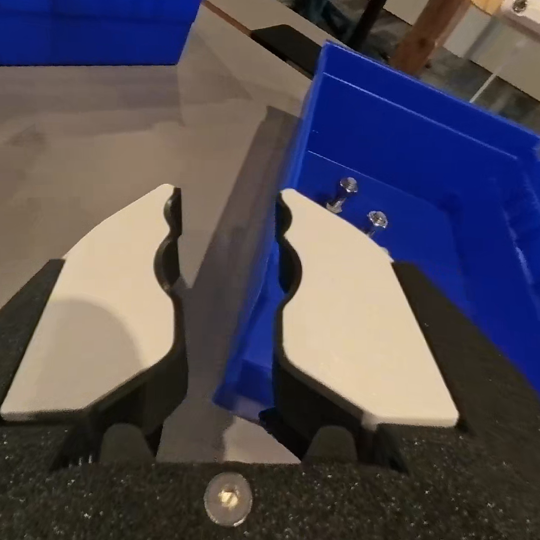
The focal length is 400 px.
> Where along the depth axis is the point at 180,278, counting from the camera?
Approximately 26.2 cm.
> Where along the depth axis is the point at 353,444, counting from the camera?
Approximately 6.3 cm.
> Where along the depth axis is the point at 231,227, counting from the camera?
Approximately 30.5 cm.
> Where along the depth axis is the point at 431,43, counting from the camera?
Approximately 222.4 cm.
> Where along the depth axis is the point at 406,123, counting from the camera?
Approximately 36.9 cm.
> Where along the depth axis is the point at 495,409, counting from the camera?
Approximately 7.0 cm.
